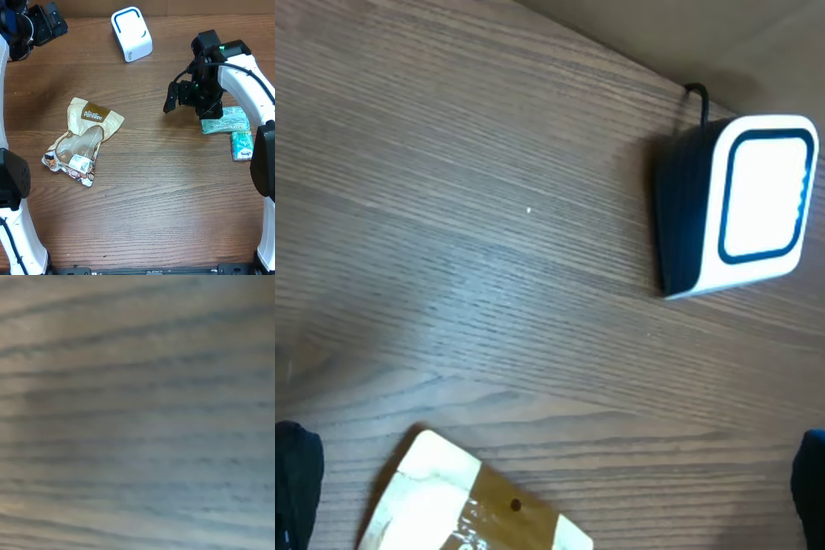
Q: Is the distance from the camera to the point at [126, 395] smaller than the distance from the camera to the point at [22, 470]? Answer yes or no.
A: yes
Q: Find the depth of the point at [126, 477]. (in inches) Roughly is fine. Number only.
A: 6
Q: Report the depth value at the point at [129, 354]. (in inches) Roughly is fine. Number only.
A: 5
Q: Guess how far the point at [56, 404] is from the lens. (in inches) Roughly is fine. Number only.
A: 6
